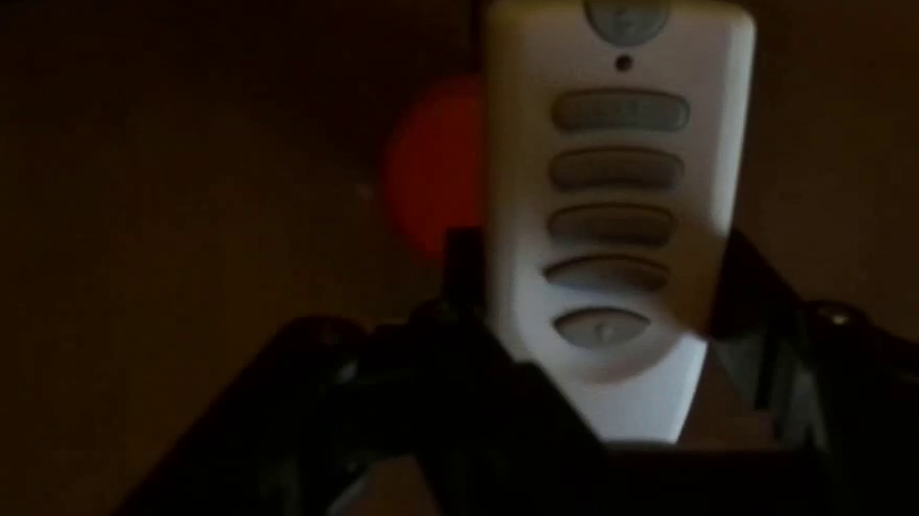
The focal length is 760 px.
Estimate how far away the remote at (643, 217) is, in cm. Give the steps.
Real size ≈ 4.5 cm
Endpoints: (486, 213), (731, 220)
Apparent size = √((731 − 486)² + (220 − 213)²) = 245 px
Depth = focal length × real size ÷ apparent size = 760 × 4.5 ÷ 245 = 14.0 cm
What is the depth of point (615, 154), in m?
0.135
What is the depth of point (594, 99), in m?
0.131
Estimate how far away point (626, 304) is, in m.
0.147
